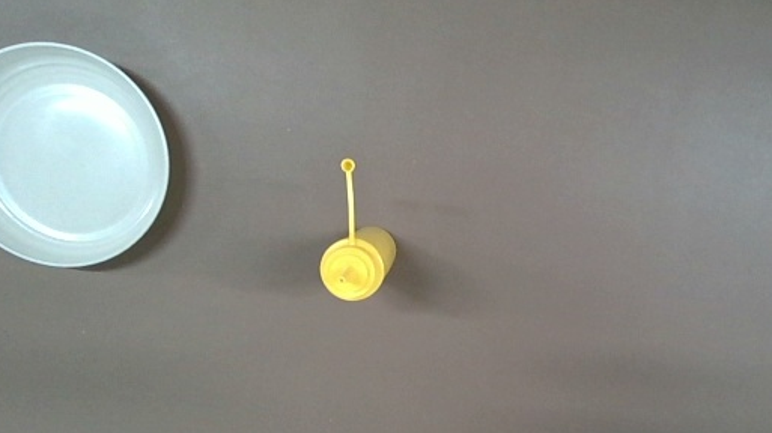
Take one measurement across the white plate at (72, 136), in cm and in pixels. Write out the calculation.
True span ≈ 19.7 cm
Edge pixels: (74, 47), (74, 265)
Span in the image = 265 − 47 = 218 px
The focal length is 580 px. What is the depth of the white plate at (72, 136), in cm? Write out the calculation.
Depth = focal length × true span / span in the image = 580 × 19.7 / 218 = 52.4 cm
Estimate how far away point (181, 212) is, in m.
0.562
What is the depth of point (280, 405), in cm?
59.7
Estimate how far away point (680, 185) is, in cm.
57.9
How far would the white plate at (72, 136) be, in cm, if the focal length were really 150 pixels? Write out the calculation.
Depth = focal length × true span / span in the image = 150 × 19.7 / 218 = 13.6 cm
